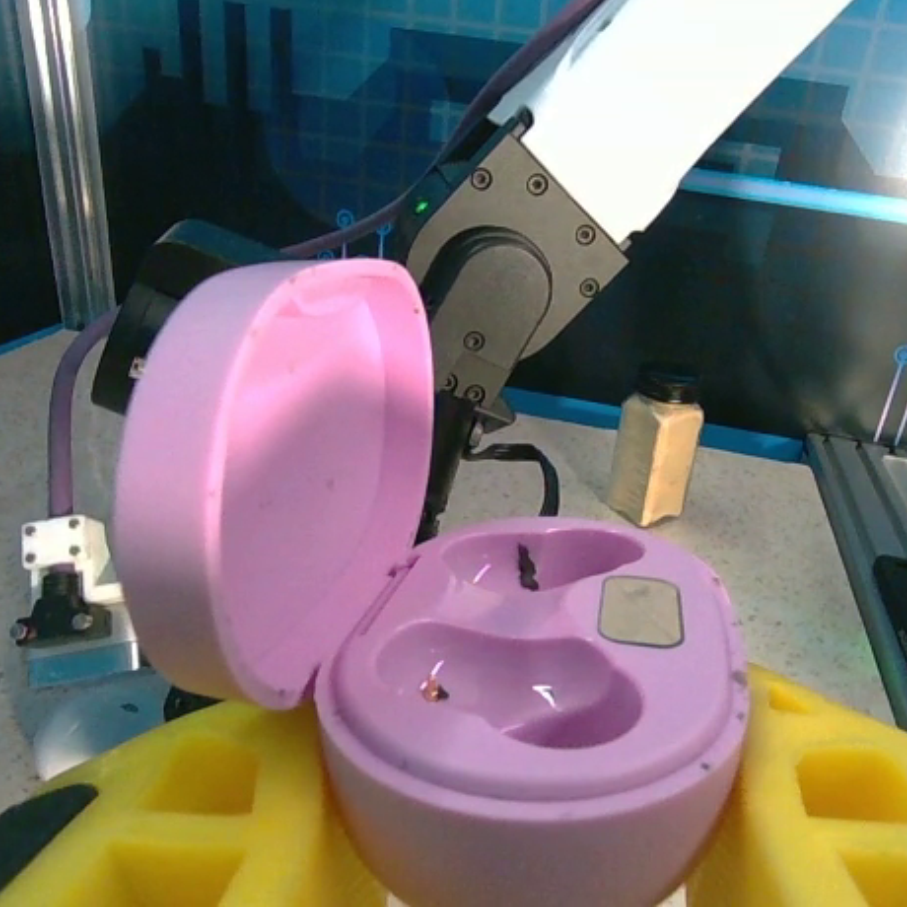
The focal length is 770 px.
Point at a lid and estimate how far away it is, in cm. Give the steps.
Location: (271, 493)
Edge pixels: (240, 699), (302, 262)
Size in the image = √((302 - 240)² + (699 - 262)²) = 441 px
Physical size ≈ 3.7 cm
Depth = focal length × physical size / size in the image = 770 × 3.7 / 441 = 6.5 cm
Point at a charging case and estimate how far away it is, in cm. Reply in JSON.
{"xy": [537, 720], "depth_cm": 7.0}
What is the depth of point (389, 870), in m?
0.063
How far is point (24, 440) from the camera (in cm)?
53.6
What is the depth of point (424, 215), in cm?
24.3
